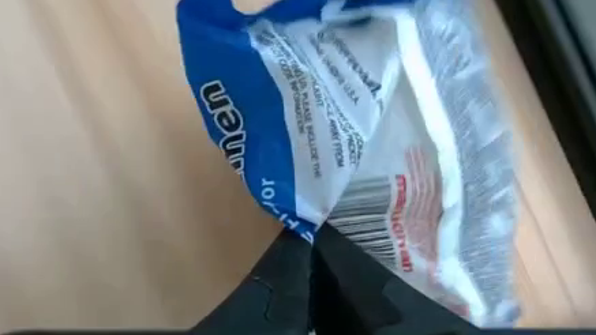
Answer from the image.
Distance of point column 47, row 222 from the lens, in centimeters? 13 centimeters
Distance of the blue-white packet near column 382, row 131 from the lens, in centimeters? 11 centimeters
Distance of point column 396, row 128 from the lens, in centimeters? 11 centimeters
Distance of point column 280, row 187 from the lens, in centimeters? 10 centimeters
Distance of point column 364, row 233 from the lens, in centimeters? 11 centimeters
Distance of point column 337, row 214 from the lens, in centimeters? 11 centimeters
